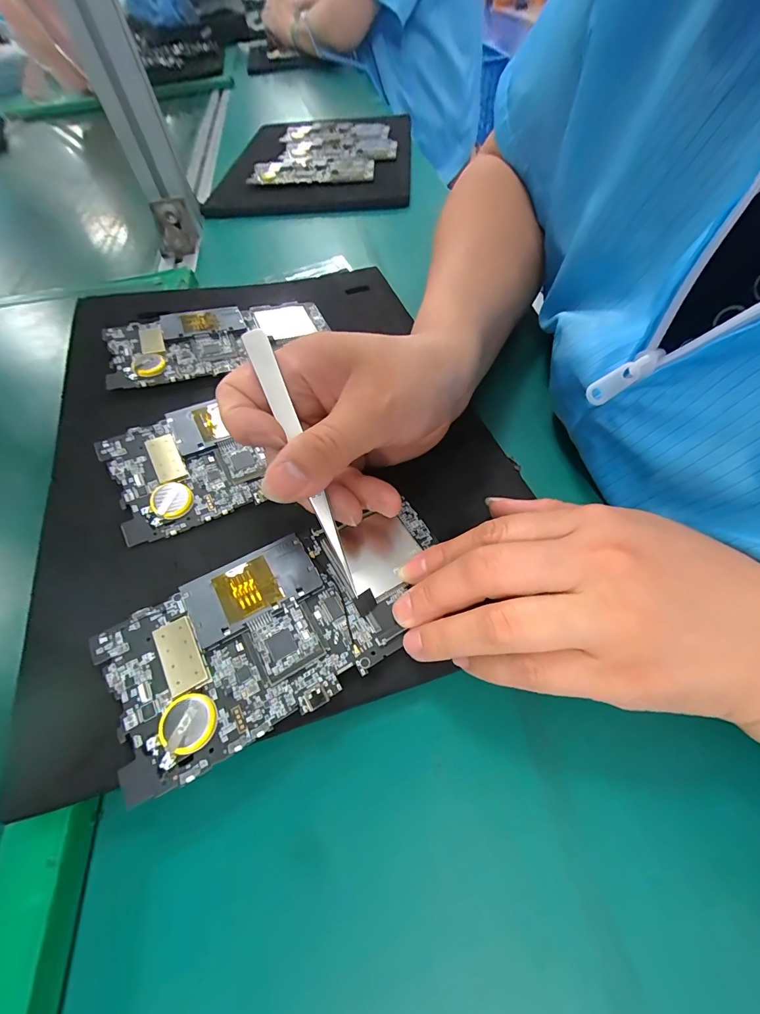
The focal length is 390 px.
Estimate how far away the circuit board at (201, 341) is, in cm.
28.5
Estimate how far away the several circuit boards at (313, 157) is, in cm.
53.6
